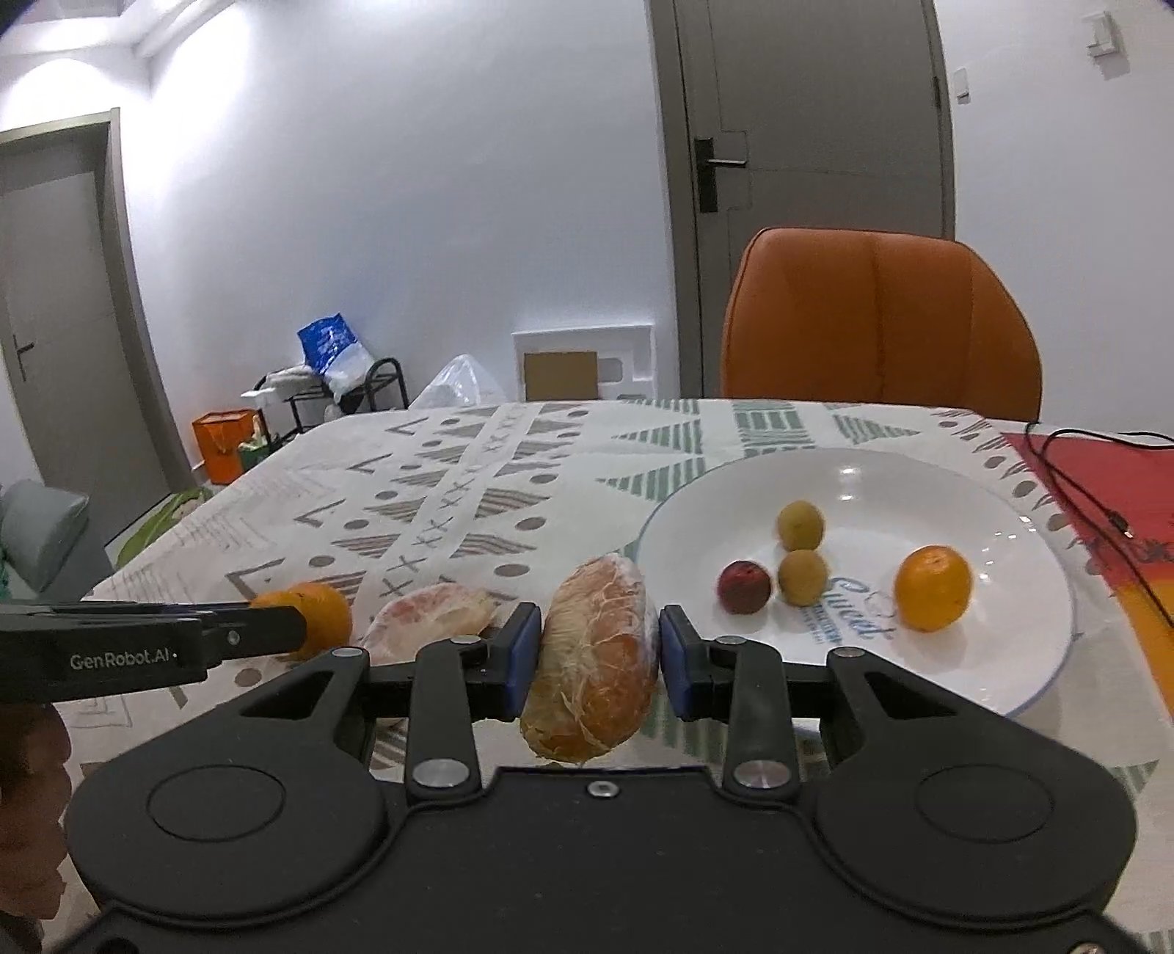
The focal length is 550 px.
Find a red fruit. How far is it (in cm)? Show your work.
Position in the image: (743, 584)
Endpoints: (717, 587), (772, 587)
Size in pixels = 772 − 717 = 55 px
Actual size ≈ 2.5 cm
Depth = focal length × actual size ÷ size in pixels = 550 × 2.5 ÷ 55 = 25.0 cm
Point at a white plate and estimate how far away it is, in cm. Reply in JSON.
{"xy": [886, 505], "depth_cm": 27.8}
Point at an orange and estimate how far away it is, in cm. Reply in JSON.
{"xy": [931, 591], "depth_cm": 20.2}
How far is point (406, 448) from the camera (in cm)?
46.7
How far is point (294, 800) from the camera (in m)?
0.045
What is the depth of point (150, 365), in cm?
189.2
